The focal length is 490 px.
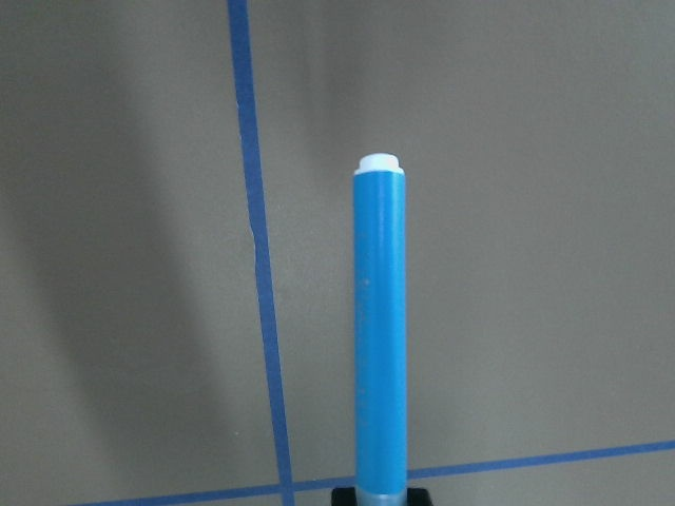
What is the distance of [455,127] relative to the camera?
11.17 inches

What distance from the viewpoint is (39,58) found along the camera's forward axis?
25.1 cm

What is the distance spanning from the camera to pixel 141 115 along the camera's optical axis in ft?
0.873

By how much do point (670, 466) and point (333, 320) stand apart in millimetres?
322

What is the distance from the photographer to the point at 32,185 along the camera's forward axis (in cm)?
27.5

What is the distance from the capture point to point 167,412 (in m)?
0.341

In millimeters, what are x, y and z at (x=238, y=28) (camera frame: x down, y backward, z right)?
(-116, -254, -52)

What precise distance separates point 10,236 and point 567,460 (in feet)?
1.413

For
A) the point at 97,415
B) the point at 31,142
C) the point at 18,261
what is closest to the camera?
the point at 31,142

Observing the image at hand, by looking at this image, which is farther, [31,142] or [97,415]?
[97,415]

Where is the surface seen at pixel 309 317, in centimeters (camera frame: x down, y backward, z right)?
(4.4, -32.2, -1.9)

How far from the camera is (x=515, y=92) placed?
0.279m

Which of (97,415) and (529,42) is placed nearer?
(529,42)

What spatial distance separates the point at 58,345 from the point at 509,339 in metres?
0.303

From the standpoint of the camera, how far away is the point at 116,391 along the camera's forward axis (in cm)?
33.1

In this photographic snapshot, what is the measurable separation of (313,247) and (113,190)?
121 mm

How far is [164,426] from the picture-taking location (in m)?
0.345

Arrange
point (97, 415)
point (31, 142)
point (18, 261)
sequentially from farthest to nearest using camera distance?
point (97, 415) → point (18, 261) → point (31, 142)

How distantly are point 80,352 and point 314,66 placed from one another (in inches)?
9.22

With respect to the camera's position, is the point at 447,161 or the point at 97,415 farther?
the point at 97,415

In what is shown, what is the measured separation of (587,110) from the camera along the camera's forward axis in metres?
0.286

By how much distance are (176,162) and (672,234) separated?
32.0cm

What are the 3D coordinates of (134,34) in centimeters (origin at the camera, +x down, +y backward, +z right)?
(-11.2, -25.0, -10.5)
